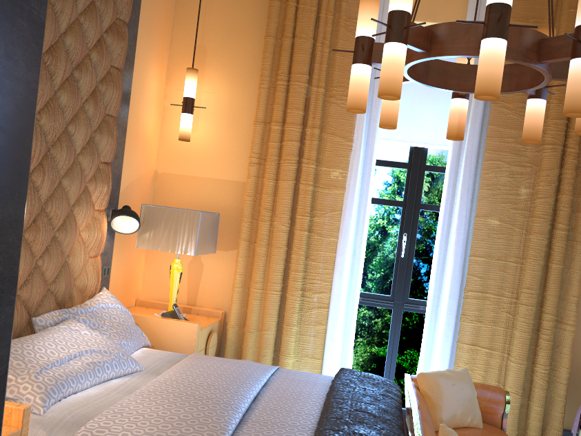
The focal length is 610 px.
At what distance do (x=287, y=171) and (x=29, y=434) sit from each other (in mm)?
2589

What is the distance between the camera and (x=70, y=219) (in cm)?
344

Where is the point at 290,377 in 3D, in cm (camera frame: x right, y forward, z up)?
(0, 346, -91)

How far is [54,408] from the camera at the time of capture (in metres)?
2.57

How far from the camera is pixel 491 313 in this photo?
4266mm

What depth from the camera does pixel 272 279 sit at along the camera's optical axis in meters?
4.42

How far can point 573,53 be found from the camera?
7.29 feet

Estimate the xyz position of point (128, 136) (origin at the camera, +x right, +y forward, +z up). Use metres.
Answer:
(-1.12, 4.26, 0.56)

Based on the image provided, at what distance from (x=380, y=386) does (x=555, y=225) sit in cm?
180

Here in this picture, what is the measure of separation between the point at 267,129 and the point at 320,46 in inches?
27.5

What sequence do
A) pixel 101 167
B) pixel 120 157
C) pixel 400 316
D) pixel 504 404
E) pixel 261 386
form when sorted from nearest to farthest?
pixel 261 386 < pixel 504 404 < pixel 101 167 < pixel 120 157 < pixel 400 316

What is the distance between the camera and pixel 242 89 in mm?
4713

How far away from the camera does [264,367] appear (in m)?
3.51

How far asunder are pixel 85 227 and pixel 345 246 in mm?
1789

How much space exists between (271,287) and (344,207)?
30.9 inches

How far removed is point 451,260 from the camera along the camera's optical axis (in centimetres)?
431

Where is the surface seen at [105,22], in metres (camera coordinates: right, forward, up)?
(-1.07, 3.59, 1.13)

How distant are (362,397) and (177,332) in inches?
59.4

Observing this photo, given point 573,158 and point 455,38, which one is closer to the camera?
point 455,38

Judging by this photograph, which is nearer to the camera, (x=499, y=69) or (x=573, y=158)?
(x=499, y=69)

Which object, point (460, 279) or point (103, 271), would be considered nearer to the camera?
point (103, 271)

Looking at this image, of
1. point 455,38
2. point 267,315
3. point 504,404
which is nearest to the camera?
point 455,38

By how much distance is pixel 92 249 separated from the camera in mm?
3750
